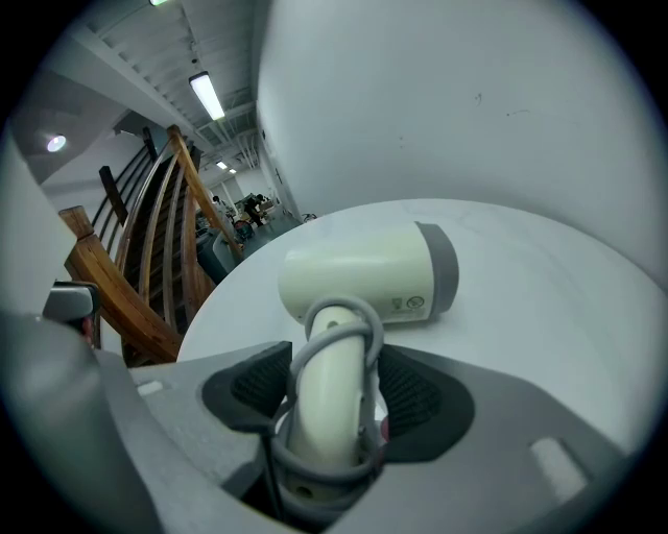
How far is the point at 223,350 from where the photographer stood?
6.02 inches

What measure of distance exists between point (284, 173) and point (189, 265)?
197.3 cm

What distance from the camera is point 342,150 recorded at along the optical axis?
686 millimetres

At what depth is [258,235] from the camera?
365.6cm

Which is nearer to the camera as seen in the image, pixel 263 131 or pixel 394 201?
pixel 394 201

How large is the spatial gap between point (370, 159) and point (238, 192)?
5.329 metres

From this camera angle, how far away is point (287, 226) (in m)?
3.394

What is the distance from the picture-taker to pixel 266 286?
0.759ft

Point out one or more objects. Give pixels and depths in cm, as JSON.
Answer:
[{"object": "hair dryer", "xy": [365, 274], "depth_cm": 9.3}]

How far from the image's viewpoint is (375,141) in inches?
18.97

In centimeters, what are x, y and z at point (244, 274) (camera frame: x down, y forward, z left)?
(1.3, 28.4, 17.8)

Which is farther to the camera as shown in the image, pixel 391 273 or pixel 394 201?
pixel 394 201

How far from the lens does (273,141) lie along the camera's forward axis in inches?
75.05

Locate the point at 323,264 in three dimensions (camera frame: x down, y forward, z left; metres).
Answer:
(-0.003, 0.102, 0.008)

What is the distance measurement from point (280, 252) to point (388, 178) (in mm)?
499

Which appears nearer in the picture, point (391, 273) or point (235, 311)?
point (391, 273)

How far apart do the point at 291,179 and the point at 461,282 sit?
2.451 meters

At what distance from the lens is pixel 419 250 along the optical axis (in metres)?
0.085
